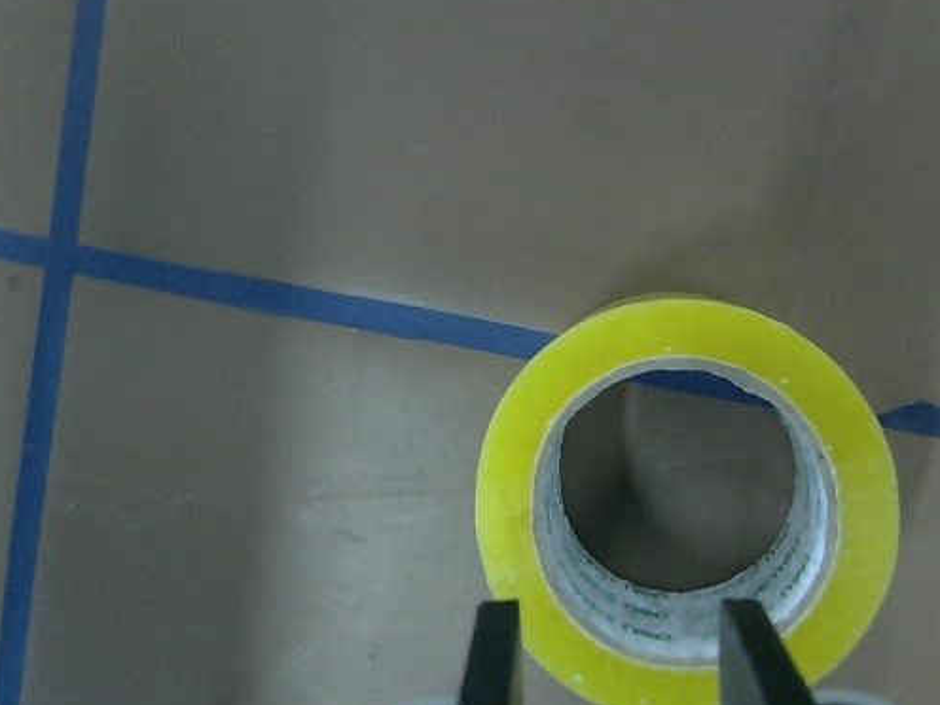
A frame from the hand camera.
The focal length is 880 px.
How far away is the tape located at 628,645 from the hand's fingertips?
7.8 centimetres
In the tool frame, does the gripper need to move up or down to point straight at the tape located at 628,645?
down
